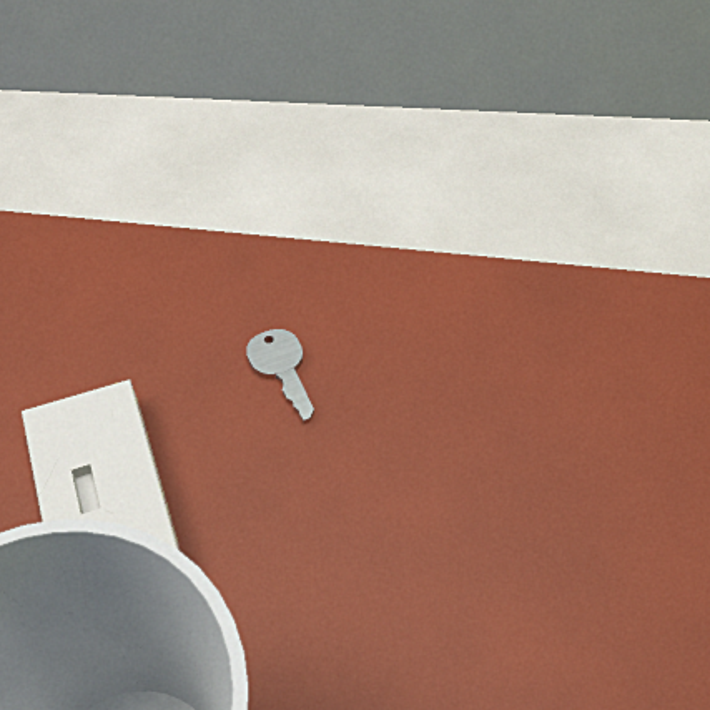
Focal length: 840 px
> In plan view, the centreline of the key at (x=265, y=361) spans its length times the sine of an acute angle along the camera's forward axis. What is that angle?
66 degrees
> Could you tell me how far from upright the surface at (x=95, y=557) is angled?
8 degrees
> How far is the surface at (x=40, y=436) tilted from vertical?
90 degrees
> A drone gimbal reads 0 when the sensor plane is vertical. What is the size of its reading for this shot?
53 degrees
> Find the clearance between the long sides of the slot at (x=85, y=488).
7 mm
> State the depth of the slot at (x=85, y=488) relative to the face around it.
6 mm
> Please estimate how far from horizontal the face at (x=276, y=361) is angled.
0 degrees
